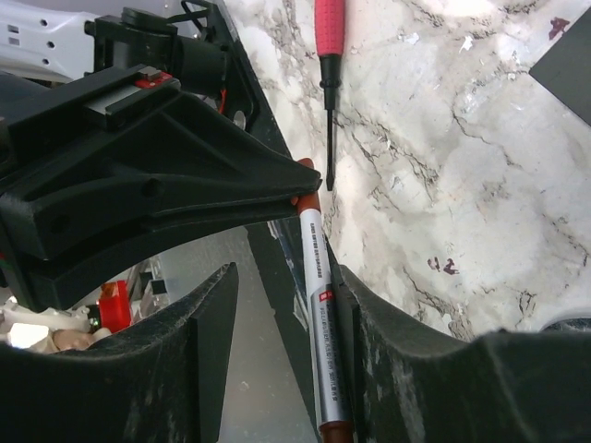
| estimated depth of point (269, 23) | 0.37 metres |
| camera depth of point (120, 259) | 0.14 metres |
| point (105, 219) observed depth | 0.13 metres |
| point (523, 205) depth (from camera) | 0.19 metres |
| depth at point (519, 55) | 0.18 metres |
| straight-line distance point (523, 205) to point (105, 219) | 0.20 metres |
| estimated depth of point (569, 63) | 0.15 metres |
